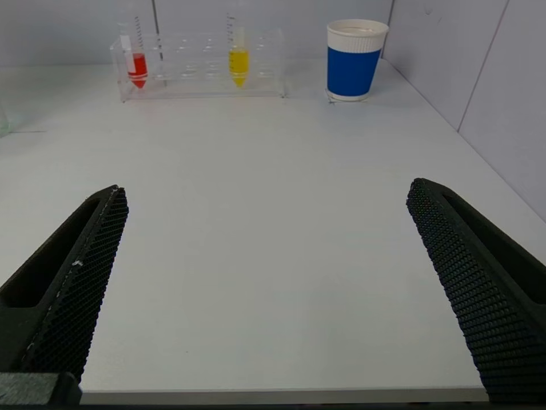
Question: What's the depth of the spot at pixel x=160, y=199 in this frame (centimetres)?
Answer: Somewhere near 35.1 cm.

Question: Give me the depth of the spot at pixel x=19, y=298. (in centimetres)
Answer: Looks like 7.7 cm.

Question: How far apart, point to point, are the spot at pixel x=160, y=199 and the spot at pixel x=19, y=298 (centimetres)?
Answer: About 28.0 cm, straight-line.

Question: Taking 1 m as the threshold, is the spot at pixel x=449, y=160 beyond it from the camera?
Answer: No.

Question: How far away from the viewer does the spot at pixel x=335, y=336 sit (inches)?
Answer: 9.6 in, roughly.

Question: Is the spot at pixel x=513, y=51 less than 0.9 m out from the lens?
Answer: Yes.

